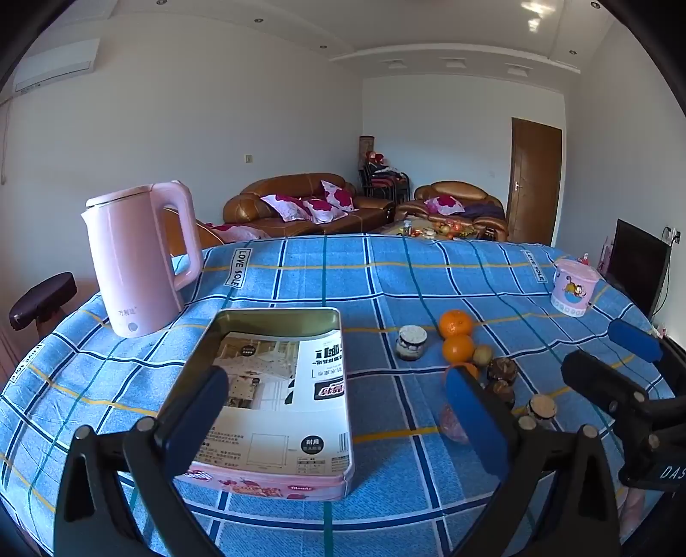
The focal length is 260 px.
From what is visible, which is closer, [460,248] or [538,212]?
[460,248]

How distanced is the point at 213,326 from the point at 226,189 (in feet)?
8.297

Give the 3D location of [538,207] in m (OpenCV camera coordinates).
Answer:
(3.217, -1.355, 3.059)

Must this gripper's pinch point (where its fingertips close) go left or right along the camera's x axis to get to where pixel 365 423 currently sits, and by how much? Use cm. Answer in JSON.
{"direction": "right", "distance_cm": 2.7}

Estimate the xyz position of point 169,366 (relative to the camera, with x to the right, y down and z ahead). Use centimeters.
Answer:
(-19.7, 8.7, 25.8)

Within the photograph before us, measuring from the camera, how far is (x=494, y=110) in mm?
2765

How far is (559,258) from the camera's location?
465 millimetres

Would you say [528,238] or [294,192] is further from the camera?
[528,238]

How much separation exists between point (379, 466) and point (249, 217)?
2.391 m

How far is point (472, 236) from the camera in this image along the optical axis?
6.660ft

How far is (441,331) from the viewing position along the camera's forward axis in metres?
0.311

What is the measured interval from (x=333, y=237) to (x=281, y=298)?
0.554ft

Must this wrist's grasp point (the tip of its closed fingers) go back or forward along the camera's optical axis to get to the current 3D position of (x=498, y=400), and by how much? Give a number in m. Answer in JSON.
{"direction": "back", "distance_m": 0.057}

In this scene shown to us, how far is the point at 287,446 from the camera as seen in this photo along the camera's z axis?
188 mm

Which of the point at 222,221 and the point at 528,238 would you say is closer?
the point at 222,221

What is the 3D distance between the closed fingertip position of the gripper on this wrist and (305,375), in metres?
0.146

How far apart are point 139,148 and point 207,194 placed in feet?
2.811

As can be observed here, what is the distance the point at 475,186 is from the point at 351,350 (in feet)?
13.497

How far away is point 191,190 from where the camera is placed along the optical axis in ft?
6.639

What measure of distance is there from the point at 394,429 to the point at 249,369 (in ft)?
0.539

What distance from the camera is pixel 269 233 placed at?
1972 millimetres

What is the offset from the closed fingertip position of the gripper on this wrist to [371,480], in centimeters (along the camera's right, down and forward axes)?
(2.7, 10.6, 2.9)

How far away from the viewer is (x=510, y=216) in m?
3.357

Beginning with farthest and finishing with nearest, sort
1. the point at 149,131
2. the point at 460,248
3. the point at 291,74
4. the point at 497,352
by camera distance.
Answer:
the point at 291,74 > the point at 149,131 > the point at 460,248 > the point at 497,352

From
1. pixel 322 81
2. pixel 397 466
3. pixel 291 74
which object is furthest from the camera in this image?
pixel 322 81

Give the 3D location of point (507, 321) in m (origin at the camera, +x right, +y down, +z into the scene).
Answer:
(0.262, 0.044, 0.335)

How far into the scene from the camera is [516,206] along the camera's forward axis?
325.1cm
